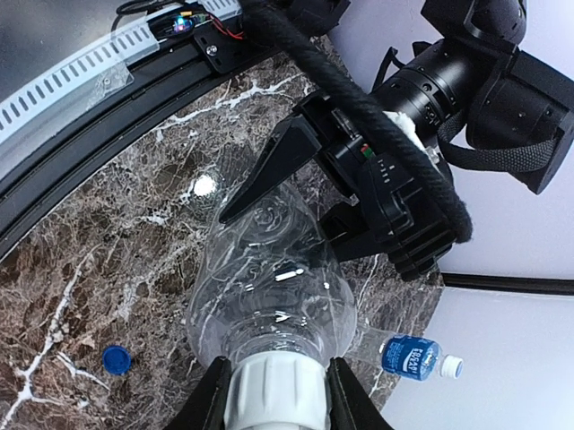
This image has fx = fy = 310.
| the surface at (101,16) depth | 27 centimetres |
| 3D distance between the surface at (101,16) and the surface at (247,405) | 40 centimetres |
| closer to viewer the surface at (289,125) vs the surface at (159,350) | The surface at (289,125) |
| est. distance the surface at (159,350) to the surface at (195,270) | 10 centimetres |
